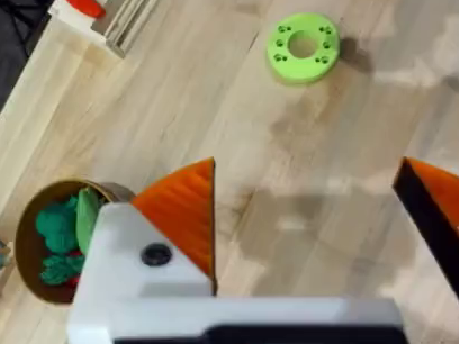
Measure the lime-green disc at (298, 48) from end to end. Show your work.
Physical size ≈ 8.7 cm
Edge pixels: (267, 48), (339, 48)
Size in the image = 339 - 267 = 72 px
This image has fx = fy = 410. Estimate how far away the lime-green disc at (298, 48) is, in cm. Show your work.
Depth = focal length * physical size / size in the image = 410 * 8.7 / 72 = 49.5 cm
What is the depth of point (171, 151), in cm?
54.7
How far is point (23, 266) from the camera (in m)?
0.466
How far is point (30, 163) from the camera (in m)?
0.601
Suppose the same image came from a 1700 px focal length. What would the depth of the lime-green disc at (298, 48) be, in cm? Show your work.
Depth = focal length * physical size / size in the image = 1700 * 8.7 / 72 = 205.4 cm
